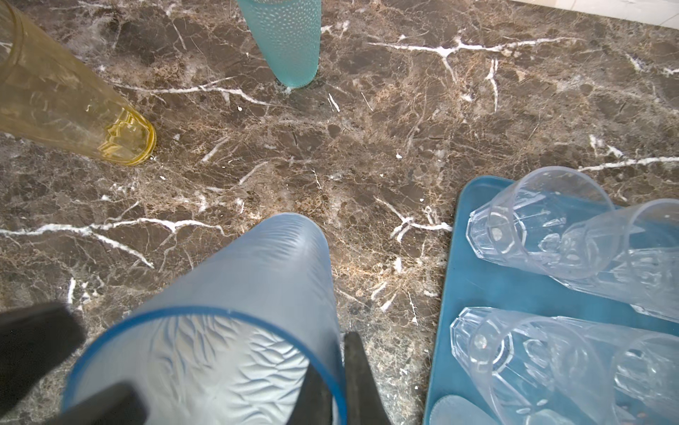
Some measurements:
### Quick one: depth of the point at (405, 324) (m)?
Close to 0.264 m.

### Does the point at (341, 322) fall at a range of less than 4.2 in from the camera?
no

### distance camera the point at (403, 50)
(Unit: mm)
About 316 mm.

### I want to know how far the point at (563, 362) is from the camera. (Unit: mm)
The point at (563, 362) sits about 196 mm away.

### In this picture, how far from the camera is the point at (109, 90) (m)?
Its depth is about 0.233 m.

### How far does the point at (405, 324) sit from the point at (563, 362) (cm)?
Roughly 13.0 cm.

